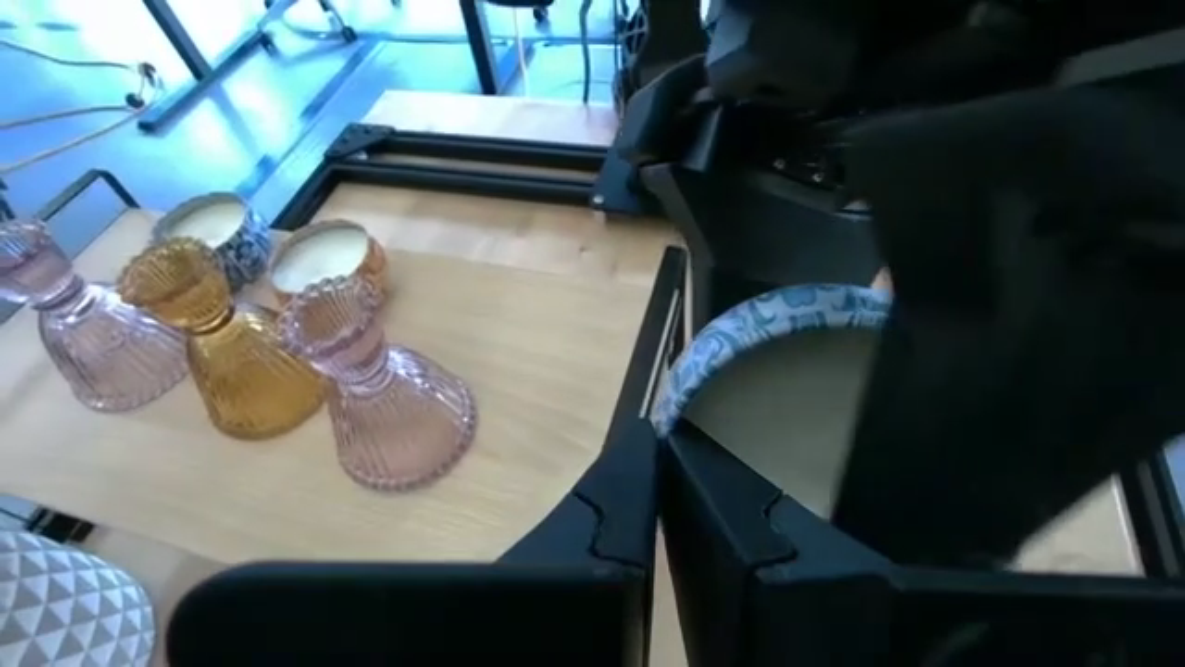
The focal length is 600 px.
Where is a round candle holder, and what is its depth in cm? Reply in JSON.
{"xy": [330, 249], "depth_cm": 34.4}
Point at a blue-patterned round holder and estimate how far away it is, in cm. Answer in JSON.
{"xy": [245, 251], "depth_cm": 35.3}
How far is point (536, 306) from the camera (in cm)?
34.6
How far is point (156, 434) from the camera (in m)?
0.312
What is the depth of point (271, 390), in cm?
29.7
